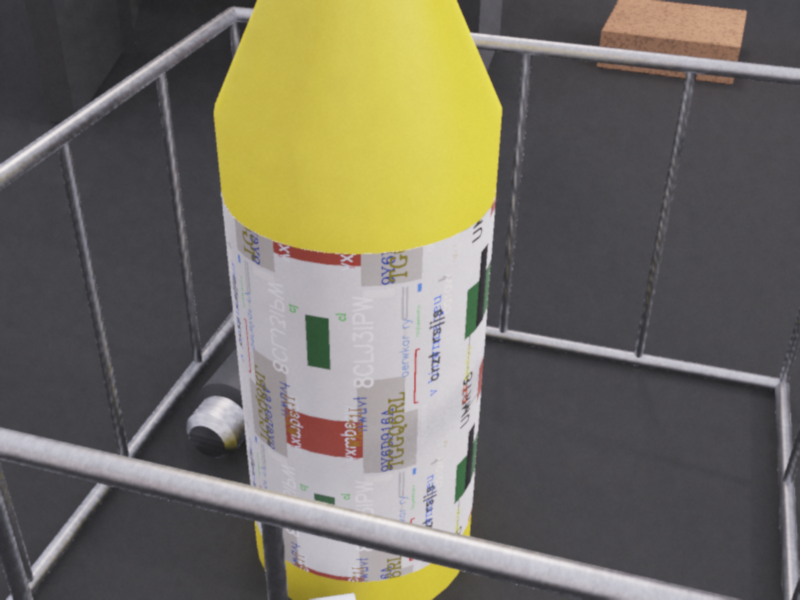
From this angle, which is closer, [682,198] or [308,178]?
[308,178]

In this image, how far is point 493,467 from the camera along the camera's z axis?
0.307m

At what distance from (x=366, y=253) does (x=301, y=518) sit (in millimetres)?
73

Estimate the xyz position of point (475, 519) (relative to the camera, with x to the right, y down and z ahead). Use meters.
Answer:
(0.022, 0.065, 0.289)

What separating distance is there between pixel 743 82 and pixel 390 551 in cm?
52.4

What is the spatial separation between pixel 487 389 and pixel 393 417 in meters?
0.123

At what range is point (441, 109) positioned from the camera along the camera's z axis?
7.42 inches

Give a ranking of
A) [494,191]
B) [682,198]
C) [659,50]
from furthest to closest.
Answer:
[659,50] → [682,198] → [494,191]

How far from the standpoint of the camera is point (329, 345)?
209 mm

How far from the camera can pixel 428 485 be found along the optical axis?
238 millimetres

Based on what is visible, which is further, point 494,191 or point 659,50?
point 659,50

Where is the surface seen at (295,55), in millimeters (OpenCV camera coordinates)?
(-20, -46, 184)

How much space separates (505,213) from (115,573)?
0.245 m

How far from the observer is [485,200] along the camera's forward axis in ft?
0.681

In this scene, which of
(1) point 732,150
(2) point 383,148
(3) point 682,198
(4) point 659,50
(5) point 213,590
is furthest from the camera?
(4) point 659,50

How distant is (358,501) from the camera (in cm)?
23.4

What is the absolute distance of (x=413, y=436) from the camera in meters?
0.226

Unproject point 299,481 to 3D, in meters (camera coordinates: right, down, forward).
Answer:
(-0.024, 0.044, 0.235)

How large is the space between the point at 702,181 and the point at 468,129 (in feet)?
1.026

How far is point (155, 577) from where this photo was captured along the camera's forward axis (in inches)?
10.61

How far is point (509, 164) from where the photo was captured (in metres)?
0.487
